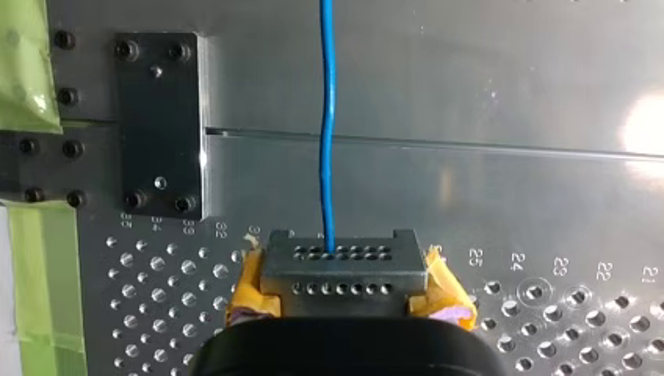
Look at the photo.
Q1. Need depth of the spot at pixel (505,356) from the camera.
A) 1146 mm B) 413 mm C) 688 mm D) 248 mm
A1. D

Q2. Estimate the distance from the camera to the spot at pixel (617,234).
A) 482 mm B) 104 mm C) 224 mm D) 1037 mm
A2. C

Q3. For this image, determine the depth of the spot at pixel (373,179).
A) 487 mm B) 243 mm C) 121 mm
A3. B

